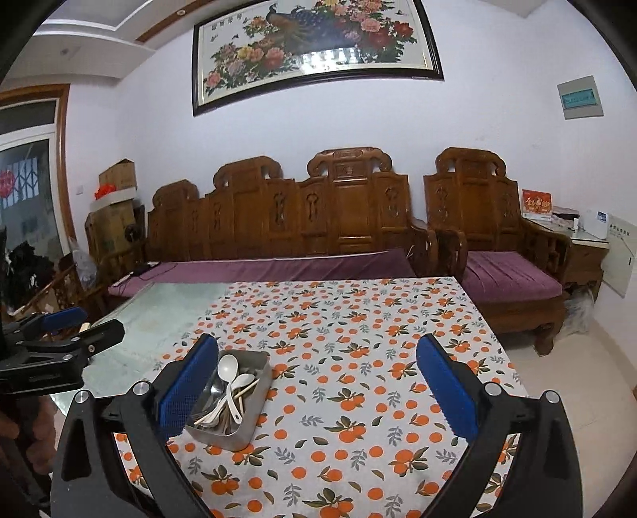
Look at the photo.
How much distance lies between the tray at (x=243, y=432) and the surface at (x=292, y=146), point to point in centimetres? About 155 cm.
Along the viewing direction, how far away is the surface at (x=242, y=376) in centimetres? The surface at (x=242, y=376) sits about 44 cm away.
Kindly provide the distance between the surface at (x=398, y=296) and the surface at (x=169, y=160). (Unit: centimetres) I get 201 cm.
